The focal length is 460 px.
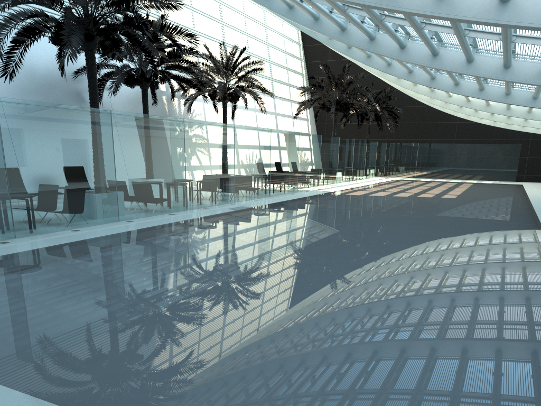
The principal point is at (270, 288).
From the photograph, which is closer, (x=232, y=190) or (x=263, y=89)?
(x=232, y=190)

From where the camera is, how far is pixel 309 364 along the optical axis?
406 cm

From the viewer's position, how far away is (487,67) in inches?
490

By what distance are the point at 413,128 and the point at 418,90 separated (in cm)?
1297

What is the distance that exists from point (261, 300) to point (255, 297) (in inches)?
5.8

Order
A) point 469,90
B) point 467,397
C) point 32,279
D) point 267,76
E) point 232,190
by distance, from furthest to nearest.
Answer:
point 267,76
point 469,90
point 232,190
point 32,279
point 467,397

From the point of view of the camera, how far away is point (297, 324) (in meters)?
5.00

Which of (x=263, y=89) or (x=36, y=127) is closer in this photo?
(x=36, y=127)

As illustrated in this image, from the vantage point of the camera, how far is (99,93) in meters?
16.6

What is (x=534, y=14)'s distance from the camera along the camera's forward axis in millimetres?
6900

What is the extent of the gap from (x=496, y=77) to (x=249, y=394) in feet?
41.5

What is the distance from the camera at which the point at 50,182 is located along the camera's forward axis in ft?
31.9

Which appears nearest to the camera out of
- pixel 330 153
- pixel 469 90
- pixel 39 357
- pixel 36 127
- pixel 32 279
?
pixel 39 357

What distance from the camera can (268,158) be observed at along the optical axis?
1836 centimetres

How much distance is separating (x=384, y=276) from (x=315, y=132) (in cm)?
3554

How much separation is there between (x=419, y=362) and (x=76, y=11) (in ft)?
37.6

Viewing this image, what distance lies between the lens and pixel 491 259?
27.3 ft

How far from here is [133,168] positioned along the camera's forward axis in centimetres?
1183

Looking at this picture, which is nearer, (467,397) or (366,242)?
(467,397)

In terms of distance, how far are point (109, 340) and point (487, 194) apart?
2248cm

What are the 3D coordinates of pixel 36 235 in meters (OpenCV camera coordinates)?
(-4.88, -1.11, 9.60)

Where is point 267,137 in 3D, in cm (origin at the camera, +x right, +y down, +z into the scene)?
(-13, -593, 1802)

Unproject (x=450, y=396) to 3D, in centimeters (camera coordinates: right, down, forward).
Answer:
(140, 83, 356)
